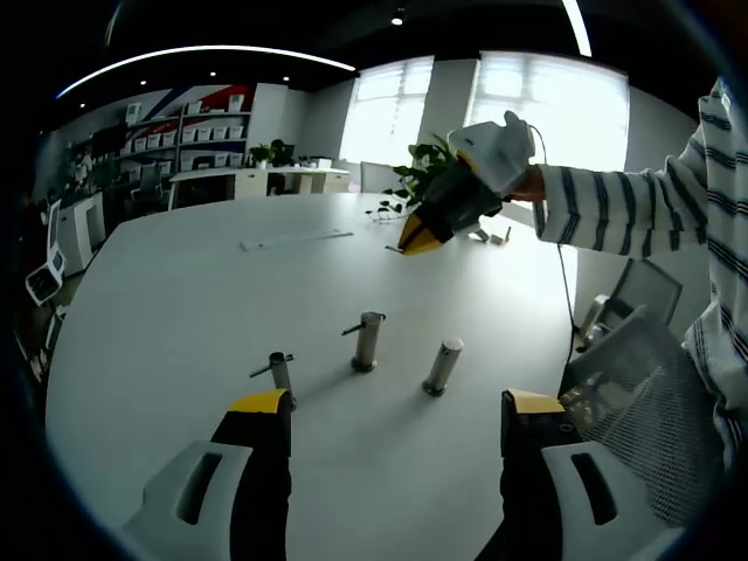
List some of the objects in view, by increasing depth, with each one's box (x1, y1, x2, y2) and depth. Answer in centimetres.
metal cylinder: [269, 352, 296, 410]; 16.2 cm
metal cylinder: [422, 338, 464, 396]; 21.0 cm
metal cylinder: [352, 312, 386, 373]; 24.6 cm
green potted plant: [249, 144, 275, 169]; 251.1 cm
white storage box: [228, 95, 244, 112]; 302.2 cm
white storage box: [213, 126, 228, 140]; 312.5 cm
white storage box: [229, 125, 244, 139]; 335.3 cm

